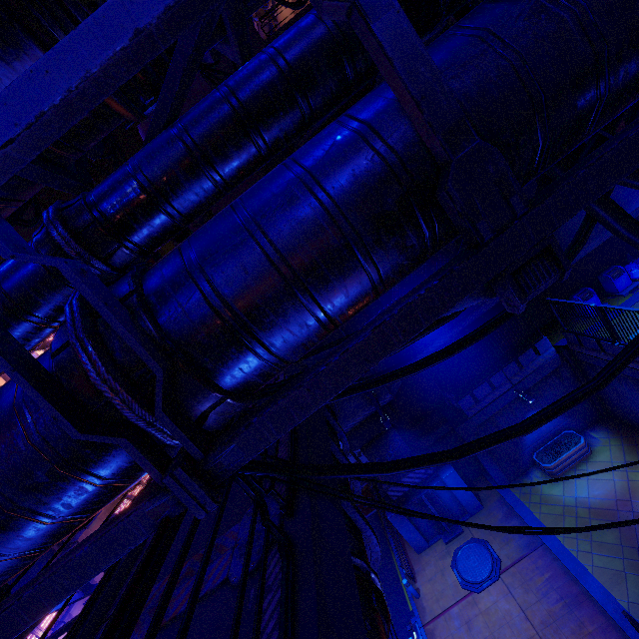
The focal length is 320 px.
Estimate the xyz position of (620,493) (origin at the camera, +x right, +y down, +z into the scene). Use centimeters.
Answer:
(1189, 688, 1262)

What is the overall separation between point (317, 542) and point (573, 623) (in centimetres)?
1405

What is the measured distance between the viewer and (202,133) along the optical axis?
261cm

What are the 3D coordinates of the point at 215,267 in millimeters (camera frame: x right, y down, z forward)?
(-700, -352, 2143)

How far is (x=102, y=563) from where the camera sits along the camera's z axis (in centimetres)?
206

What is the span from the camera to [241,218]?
2.20 metres

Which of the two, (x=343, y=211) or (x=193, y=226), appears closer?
(x=343, y=211)

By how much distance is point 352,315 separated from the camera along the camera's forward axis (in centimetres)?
257

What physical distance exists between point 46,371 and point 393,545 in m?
18.3

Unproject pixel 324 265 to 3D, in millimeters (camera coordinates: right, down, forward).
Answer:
(37, -362, 2127)

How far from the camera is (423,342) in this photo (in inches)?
569

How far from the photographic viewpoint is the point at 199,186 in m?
2.77

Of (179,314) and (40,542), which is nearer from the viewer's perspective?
(179,314)

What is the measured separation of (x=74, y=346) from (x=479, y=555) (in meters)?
17.9

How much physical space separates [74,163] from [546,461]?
755 inches

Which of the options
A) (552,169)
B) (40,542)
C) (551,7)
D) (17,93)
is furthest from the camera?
(552,169)

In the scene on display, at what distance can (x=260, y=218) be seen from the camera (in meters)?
2.14

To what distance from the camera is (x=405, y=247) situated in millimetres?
2260

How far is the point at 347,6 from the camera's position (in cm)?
167

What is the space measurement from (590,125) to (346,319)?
2305 mm

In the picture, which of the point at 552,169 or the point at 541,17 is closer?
the point at 541,17

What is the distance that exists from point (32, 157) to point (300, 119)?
6.41 ft

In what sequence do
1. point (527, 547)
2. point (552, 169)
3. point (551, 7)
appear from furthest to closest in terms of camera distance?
point (527, 547)
point (552, 169)
point (551, 7)
